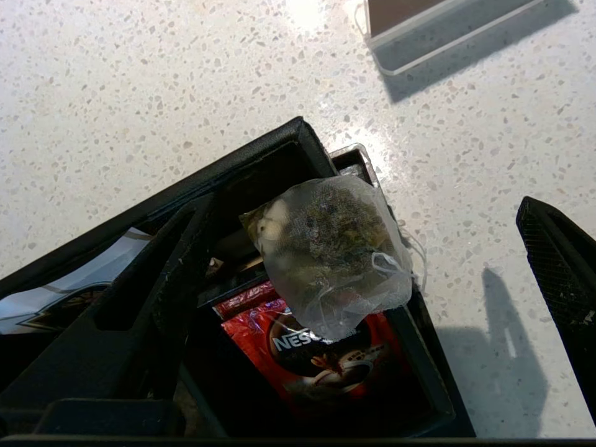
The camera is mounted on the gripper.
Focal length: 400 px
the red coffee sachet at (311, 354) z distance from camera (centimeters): 17.3
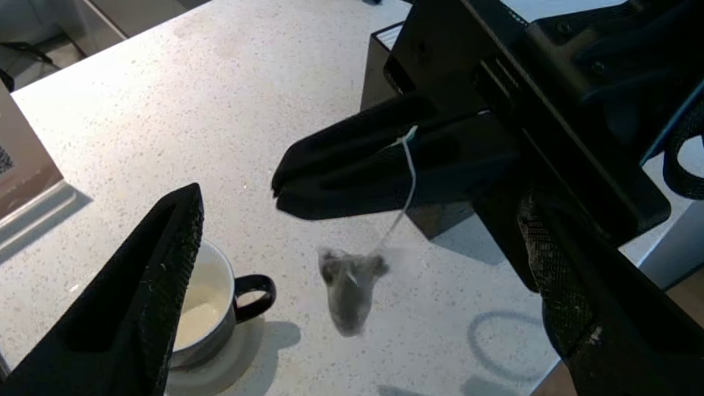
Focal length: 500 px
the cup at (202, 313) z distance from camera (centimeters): 34.6
